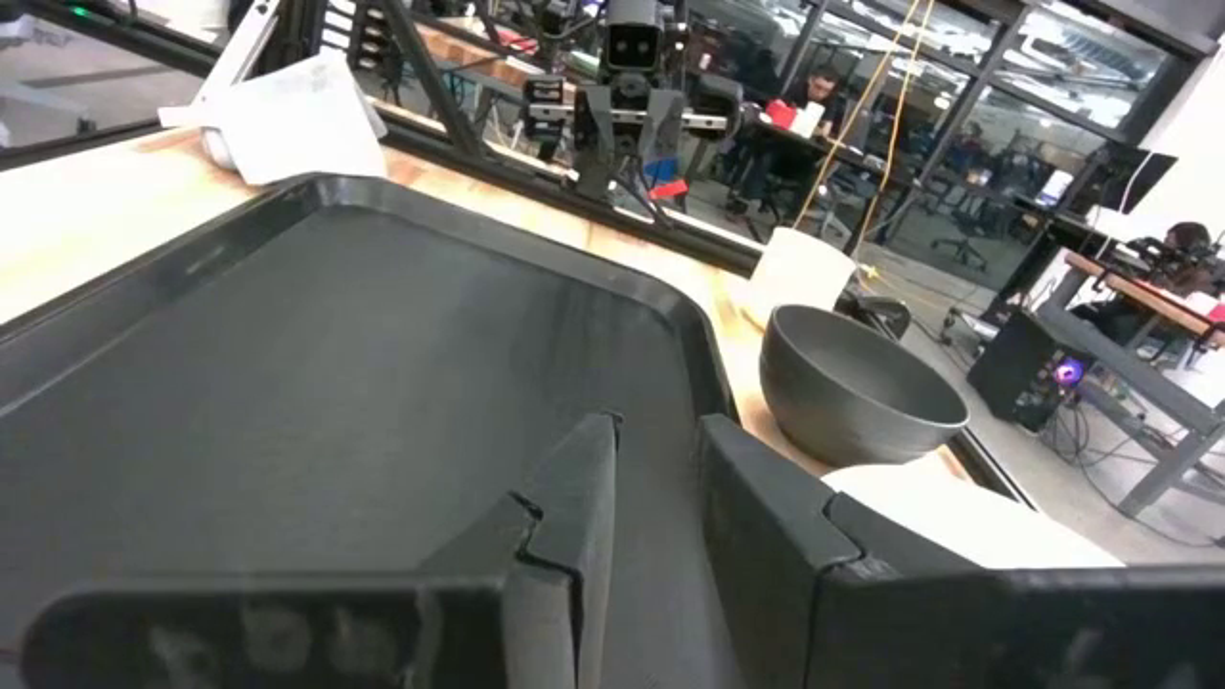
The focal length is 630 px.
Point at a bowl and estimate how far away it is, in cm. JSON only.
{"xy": [866, 408], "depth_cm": 38.8}
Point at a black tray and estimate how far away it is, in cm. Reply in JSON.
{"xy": [295, 391], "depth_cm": 31.4}
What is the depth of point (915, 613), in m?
0.043
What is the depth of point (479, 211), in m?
0.619
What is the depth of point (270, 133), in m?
0.494
